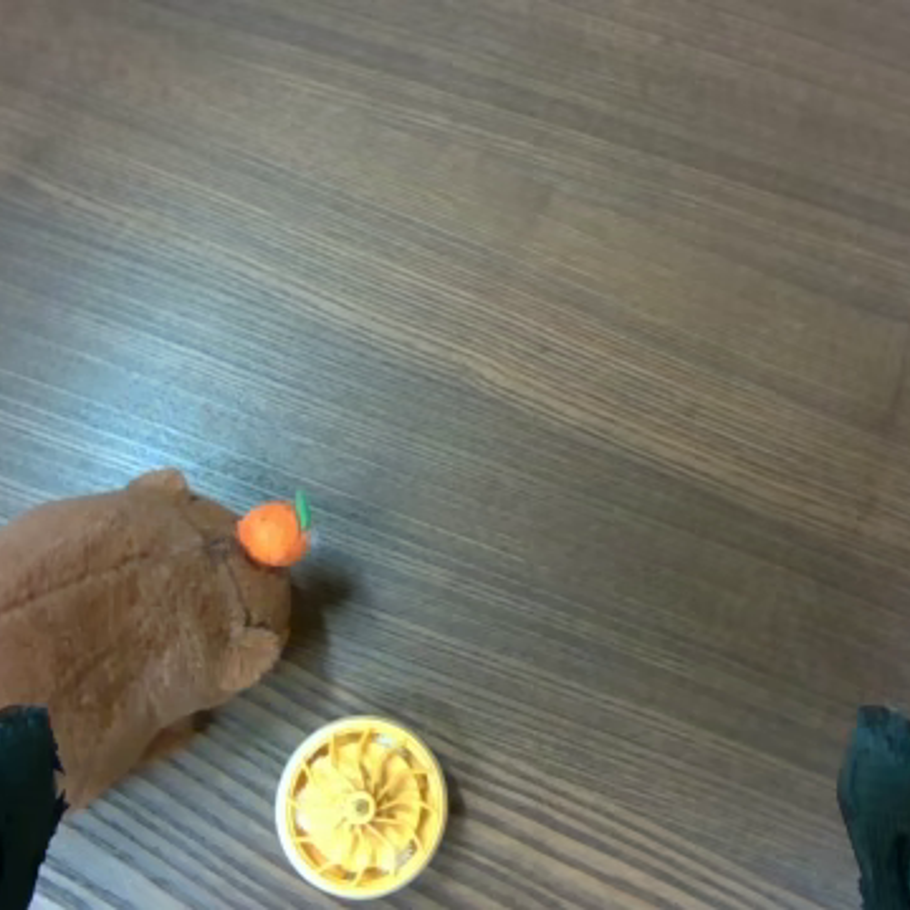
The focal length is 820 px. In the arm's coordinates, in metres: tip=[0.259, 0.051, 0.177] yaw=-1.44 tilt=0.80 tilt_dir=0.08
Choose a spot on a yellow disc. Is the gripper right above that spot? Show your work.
Yellow disc: pixel (360, 810)
Spot straight below the gripper: (421, 750)
Gap right in the picture ~ -0.017 m
Gap up in the picture ~ -0.017 m
Picture right, in the arm's axes = (cos(yaw), sin(yaw)) = (cos(-1.44), sin(-1.44)) = (0.130, -0.991)
Picture up, in the arm's axes = (-sin(yaw), cos(yaw)) = (0.991, 0.130)
Move = gap right * picture right + gap up * picture up = -0.017 * (0.130, -0.991) + (-0.017) * (0.991, 0.130) = (-0.019, 0.015) m
New position = tip + move = (0.259, 0.051) + (-0.019, 0.015) = (0.240, 0.066) m
Distance to move = sqrt((-0.019)**2 + 0.015**2) = 0.024 m
Lined up (within 0.02 m)? 0.024 >= 0.02, so no
